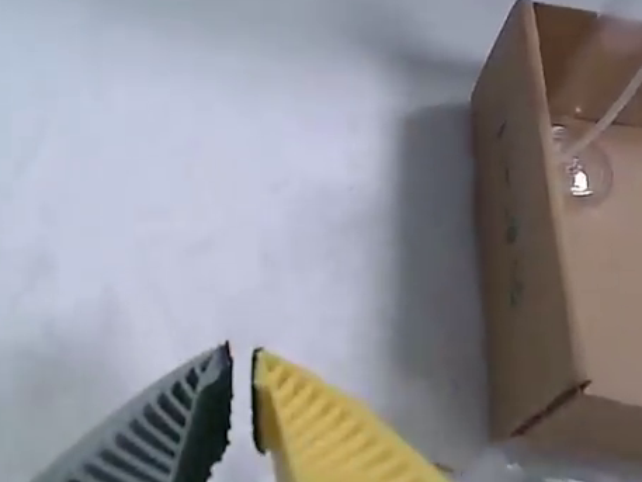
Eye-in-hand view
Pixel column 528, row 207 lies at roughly 198mm from the camera.
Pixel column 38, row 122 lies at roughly 235mm from the camera.
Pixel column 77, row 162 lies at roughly 228mm from the camera.
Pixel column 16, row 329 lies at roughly 191mm from the camera.
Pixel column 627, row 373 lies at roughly 217mm from the camera.
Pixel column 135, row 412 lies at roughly 103mm from the camera.
